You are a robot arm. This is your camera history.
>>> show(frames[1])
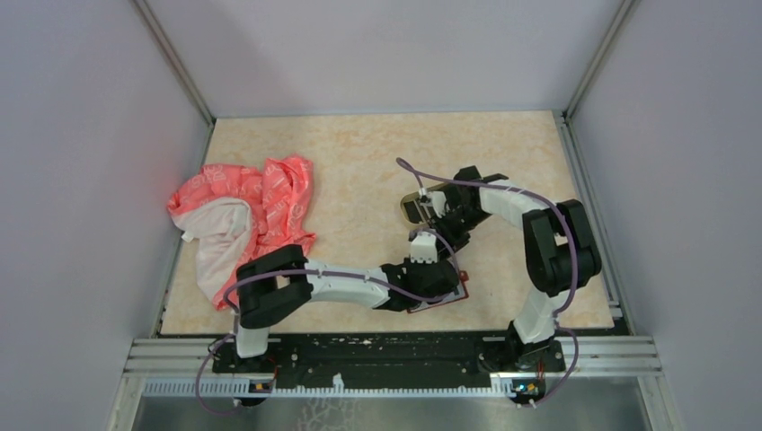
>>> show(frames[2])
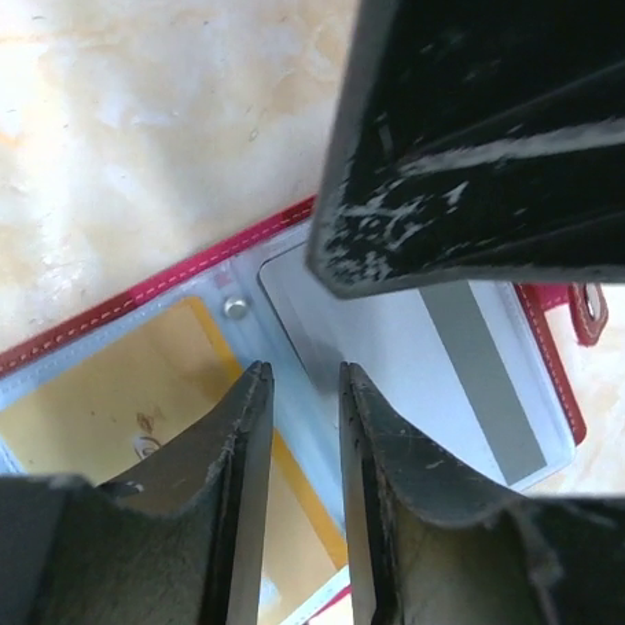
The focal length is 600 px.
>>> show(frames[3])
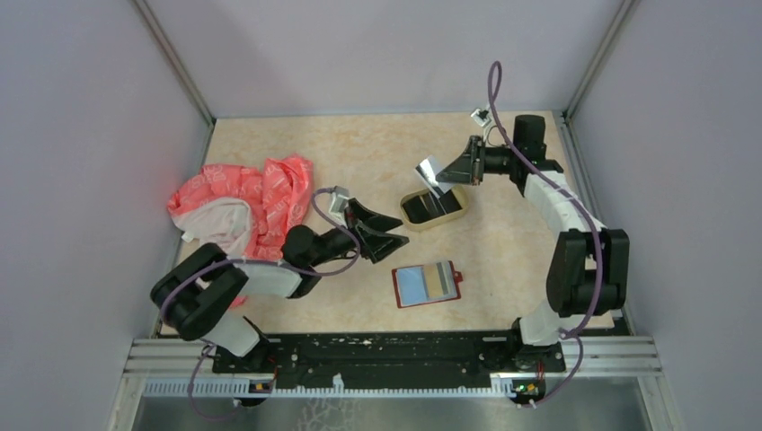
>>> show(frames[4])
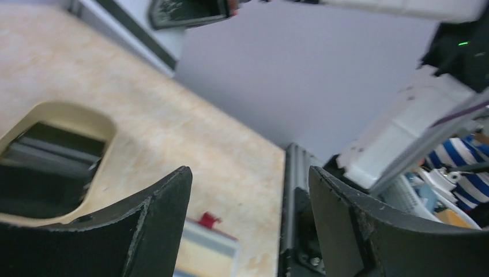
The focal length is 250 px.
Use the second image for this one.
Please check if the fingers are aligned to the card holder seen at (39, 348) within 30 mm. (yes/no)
no

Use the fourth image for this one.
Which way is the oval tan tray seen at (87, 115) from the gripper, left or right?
left

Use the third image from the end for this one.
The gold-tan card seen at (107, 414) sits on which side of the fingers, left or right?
left

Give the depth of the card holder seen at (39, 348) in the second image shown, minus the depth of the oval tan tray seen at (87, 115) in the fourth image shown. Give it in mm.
-219 mm

